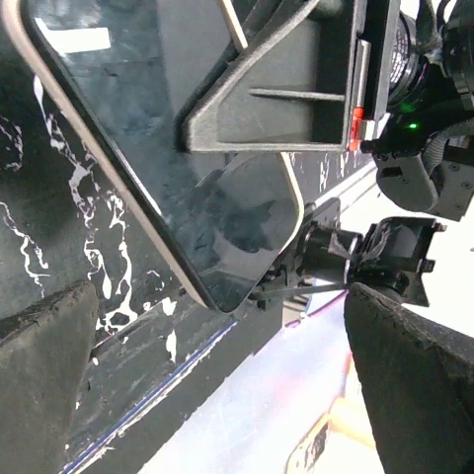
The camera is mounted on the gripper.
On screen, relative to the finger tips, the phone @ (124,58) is higher.
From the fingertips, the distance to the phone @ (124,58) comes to 0.08m.
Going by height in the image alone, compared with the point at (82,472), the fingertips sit higher.
